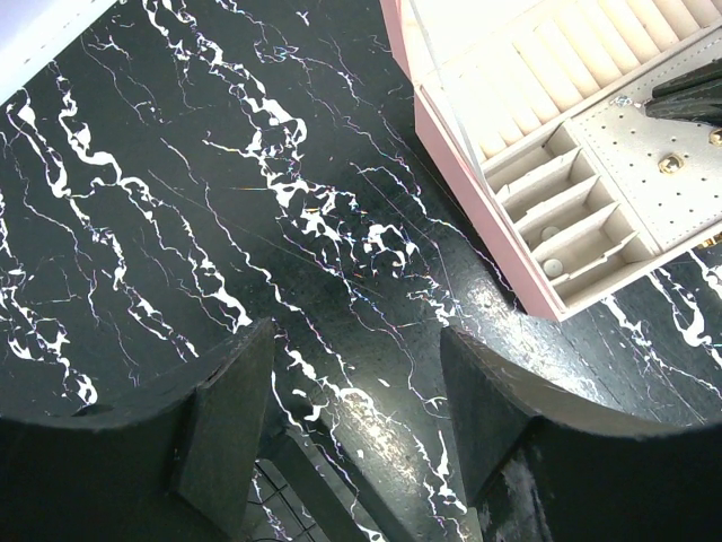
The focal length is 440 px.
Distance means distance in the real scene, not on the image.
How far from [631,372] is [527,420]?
12.24 inches

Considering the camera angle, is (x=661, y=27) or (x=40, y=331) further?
(x=40, y=331)

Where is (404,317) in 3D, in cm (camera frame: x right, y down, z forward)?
(3.3, 3.4, 34.9)

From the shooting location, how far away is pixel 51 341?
38.7 cm

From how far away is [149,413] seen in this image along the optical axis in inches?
2.73

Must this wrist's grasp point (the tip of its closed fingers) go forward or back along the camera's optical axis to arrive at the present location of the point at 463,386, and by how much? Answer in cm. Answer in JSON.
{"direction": "back", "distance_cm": 3.2}

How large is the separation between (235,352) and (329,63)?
32.3cm

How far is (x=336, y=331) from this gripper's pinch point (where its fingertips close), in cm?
20.9

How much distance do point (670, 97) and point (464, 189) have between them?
12.4cm

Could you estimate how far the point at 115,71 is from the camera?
0.391 metres

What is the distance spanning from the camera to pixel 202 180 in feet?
1.233

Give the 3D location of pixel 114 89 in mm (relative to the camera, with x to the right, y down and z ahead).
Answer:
(-222, -166, 390)

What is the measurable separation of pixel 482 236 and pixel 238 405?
26.0cm

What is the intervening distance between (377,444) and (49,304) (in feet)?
1.030

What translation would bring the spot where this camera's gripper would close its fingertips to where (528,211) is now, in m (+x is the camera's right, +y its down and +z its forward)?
(0.102, -0.058, 0.116)

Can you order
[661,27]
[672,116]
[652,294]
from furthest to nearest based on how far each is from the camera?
1. [652,294]
2. [661,27]
3. [672,116]

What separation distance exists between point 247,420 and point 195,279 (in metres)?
0.282

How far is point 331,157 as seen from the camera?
363 mm

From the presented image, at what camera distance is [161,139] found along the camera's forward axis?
1.254 feet

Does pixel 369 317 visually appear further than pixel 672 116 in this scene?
Yes

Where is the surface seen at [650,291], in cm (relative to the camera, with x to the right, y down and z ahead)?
(21.6, 1.3, 32.7)

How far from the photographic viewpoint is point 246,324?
0.365m

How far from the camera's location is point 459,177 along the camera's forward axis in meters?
0.295

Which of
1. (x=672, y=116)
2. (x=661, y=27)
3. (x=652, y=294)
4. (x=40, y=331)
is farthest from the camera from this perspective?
(x=40, y=331)

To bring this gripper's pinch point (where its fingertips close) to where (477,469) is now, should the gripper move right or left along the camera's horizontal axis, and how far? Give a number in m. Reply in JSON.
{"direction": "right", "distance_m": 0.029}

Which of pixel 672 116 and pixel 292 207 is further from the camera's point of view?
pixel 292 207

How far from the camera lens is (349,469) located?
349 millimetres
